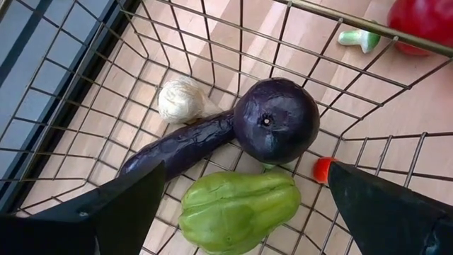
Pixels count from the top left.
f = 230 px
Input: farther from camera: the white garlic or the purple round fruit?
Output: white garlic
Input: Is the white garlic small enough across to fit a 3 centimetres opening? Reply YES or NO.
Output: NO
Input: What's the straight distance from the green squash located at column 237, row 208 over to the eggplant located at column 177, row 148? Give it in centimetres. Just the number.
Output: 7.5
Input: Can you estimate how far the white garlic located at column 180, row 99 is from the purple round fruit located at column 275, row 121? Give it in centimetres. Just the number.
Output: 9.2
